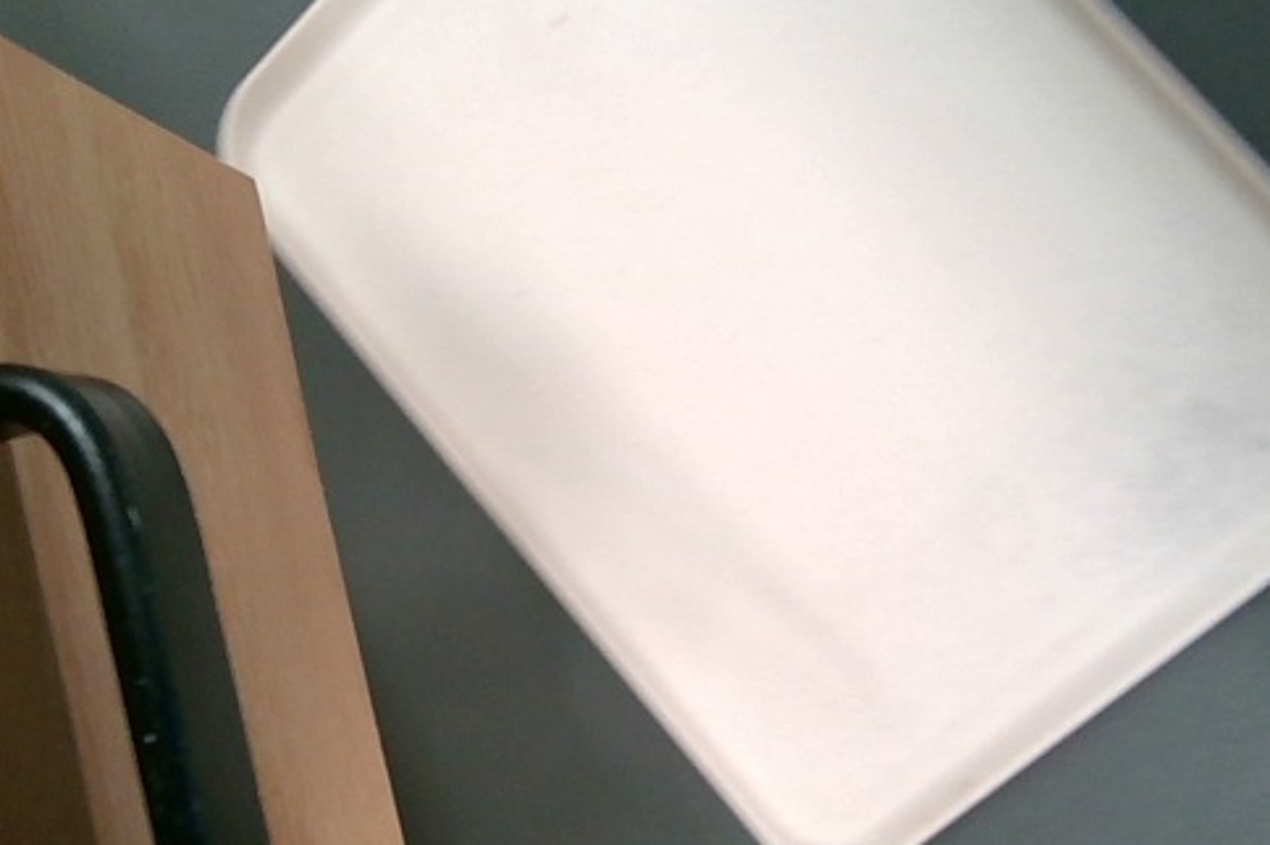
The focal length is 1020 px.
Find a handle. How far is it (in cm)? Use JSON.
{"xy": [161, 670], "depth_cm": 11.2}
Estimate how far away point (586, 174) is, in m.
0.375
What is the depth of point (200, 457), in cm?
18.7
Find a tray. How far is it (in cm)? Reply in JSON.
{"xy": [846, 379], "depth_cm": 36.1}
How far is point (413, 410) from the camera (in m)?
0.393
